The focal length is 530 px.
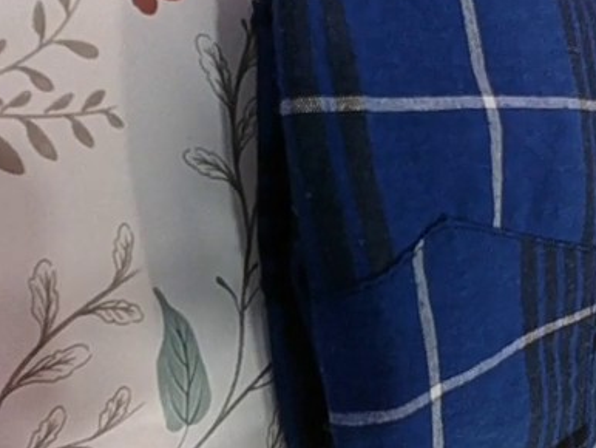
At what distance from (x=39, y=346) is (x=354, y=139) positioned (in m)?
0.079

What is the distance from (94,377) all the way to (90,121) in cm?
5.5

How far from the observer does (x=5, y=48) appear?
94mm

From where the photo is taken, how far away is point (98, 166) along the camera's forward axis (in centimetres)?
10.7

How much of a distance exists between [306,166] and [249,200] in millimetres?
30

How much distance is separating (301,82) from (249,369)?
0.073 meters

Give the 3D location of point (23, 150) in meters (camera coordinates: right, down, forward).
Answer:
(-0.057, -0.015, 0.098)

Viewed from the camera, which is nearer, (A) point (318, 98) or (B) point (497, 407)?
(A) point (318, 98)

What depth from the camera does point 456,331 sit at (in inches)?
4.54

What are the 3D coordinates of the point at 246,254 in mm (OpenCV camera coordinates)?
(-13, 7, 128)

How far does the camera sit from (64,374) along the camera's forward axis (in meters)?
0.105

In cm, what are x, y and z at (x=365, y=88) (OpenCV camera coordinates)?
(1.3, -2.7, 10.3)

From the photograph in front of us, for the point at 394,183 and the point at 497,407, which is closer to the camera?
the point at 394,183

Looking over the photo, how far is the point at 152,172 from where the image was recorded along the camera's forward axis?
114mm

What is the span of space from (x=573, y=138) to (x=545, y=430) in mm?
89

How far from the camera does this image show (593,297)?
0.146m

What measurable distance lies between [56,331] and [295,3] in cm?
8.3

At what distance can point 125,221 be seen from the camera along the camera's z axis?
111mm

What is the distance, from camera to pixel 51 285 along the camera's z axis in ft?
0.339

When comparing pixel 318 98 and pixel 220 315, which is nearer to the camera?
pixel 318 98

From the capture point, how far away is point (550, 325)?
0.449 feet
